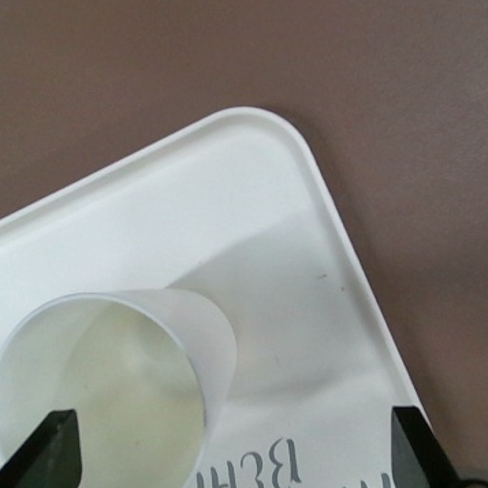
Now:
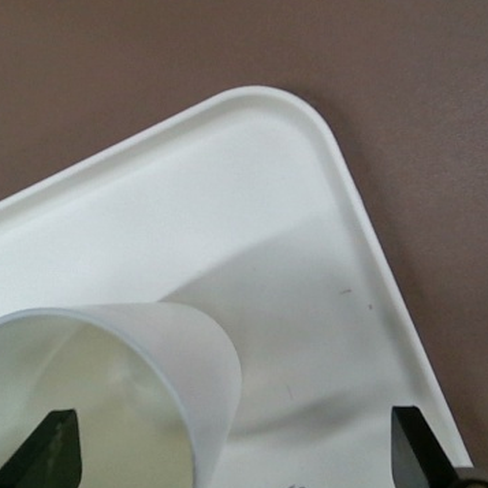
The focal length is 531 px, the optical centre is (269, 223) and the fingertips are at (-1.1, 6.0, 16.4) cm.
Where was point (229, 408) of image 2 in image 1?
[227, 375]
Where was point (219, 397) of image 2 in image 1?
[219, 361]
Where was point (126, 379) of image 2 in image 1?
[139, 353]
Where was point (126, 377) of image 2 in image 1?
[139, 352]
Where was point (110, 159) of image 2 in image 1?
[119, 170]
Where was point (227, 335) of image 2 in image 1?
[224, 314]
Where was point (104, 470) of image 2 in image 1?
[125, 427]
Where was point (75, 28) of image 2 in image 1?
[87, 55]
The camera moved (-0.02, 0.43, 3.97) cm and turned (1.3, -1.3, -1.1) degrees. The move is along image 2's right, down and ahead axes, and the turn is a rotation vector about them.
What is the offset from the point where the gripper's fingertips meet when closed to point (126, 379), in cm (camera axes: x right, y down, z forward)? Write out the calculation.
In image 1: (139, 353)
Lens distortion: small
Corrected for the turn = (139, 353) rotated by (-1.3, 1.3, 1.1) degrees = (148, 363)
Shift in x = 148 − 126 = 22 px
Pixels from centre = 148 − 269 = -121 px
Depth = (focal length × move right − pixels from centre × move ahead) / shift = (531 × (-0.02) − (-121) × 3.97) / 22 = (-10.62 − (-480.37)) / 22 = 469.75 / 22 = 21.4 cm
Right of the camera = (x − centre x) × depth / focal length = (126 − 269) × 21.4 / 531 = -5.8 cm
Down from the camera = (y − centre y) × depth / focal length = (379 − 223) × 21.4 / 531 = 6.3 cm
From the fingertips = (right, down, depth) − fingertips = (-5.8, 6.3, 21.4) − (-1.1, 6.0, 16.4) = (-4.7, 0.3, 5.0) cm
If I closed now, would that point be between the fingertips? no
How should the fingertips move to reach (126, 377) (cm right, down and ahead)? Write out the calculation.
In image 1: (139, 352)
Lens distortion: small
Corrected for the turn = (139, 352) rotated by (-1.3, 1.3, 1.1) degrees = (148, 362)
Shift in x = 148 − 126 = 22 px
Pixels from centre = 148 − 269 = -121 px
Depth = (focal length × move right − pixels from centre × move ahead) / shift = (531 × (-0.02) − (-121) × 3.97) / 22 = (-10.62 − (-480.37)) / 22 = 469.75 / 22 = 21.4 cm
Right of the camera = (x − centre x) × depth / focal length = (126 − 269) × 21.4 / 531 = -5.8 cm
Down from the camera = (y − centre y) × depth / focal length = (377 − 223) × 21.4 / 531 = 6.2 cm
From the fingertips = (right, down, depth) − fingertips = (-5.8, 6.2, 21.4) − (-1.1, 6.0, 16.4) = (-4.7, 0.2, 5.0) cm
If I closed now, would that point be between the fingertips? no
